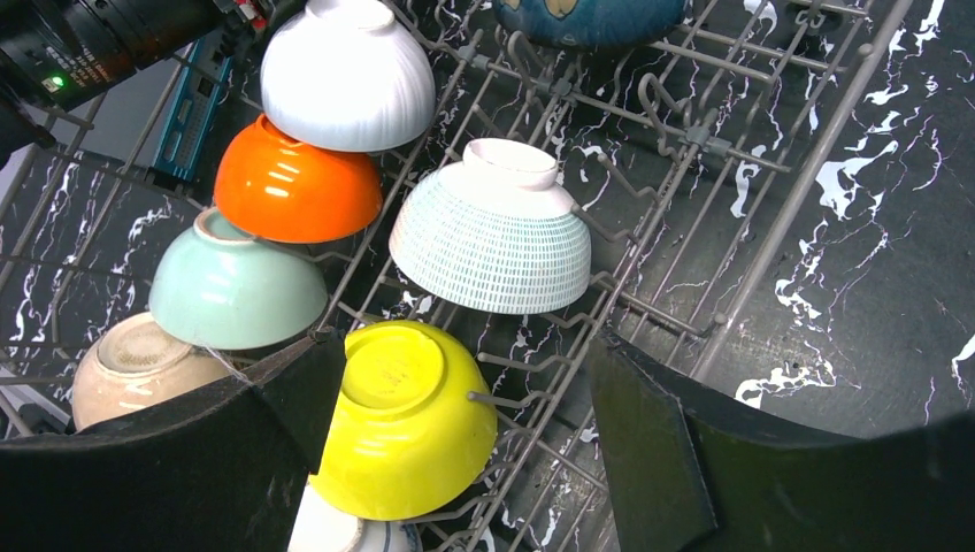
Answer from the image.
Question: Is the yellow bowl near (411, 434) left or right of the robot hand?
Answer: Left

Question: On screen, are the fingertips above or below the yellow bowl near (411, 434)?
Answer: Above

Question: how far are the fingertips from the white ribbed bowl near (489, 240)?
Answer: 92 millimetres

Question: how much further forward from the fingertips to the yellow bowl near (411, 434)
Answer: 16 millimetres

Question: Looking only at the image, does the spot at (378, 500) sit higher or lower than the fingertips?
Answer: Lower

